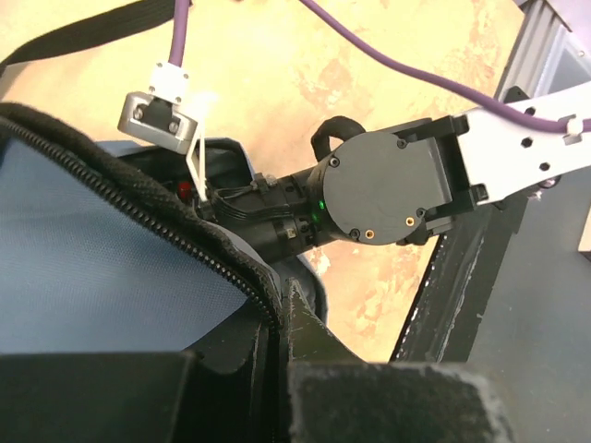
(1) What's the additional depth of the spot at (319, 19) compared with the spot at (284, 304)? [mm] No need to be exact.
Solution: 335 mm
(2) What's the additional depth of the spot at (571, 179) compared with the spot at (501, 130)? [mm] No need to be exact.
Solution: 404 mm
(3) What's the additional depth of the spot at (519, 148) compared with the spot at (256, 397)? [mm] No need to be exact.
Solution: 153 mm
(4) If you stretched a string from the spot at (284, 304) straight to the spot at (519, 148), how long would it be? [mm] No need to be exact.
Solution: 188 mm
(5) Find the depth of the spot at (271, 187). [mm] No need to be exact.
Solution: 245 mm
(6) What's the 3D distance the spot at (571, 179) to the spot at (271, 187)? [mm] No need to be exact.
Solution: 622 mm
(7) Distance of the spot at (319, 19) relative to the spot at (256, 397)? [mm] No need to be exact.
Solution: 477 mm
